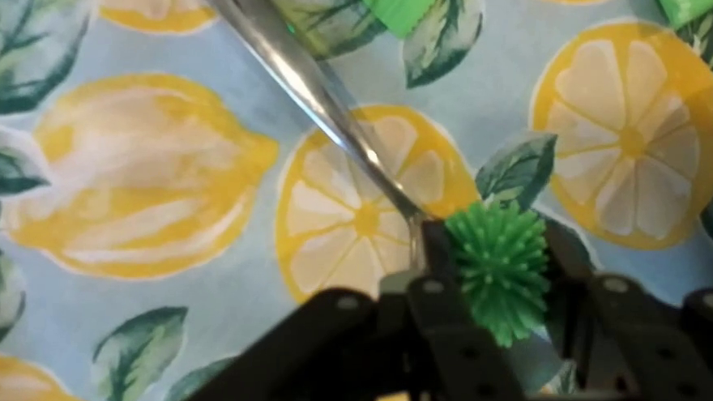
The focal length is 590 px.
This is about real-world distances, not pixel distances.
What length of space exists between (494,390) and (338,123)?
0.126 m

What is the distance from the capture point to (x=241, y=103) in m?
0.198

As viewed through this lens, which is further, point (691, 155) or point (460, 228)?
point (691, 155)

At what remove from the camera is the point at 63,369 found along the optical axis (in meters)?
0.205

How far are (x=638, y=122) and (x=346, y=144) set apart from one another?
0.338ft

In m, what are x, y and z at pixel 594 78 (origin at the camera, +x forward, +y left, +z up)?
(0.203, -0.083, 0.042)

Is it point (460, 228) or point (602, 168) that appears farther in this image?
point (602, 168)

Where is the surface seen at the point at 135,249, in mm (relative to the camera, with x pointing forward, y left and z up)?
(202, 73, -16)

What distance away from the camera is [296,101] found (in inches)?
7.80

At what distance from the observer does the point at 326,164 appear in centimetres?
20.2

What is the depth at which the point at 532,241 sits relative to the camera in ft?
0.511

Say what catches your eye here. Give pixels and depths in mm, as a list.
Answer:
- silver spoon [286, 64]: 195 mm
- green spiky ball [501, 275]: 153 mm

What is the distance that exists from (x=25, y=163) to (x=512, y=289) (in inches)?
6.19

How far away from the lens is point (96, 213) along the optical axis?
0.200 metres

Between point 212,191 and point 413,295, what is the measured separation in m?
0.100

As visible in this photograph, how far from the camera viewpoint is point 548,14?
20.0 centimetres

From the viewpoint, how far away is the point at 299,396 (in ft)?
0.328
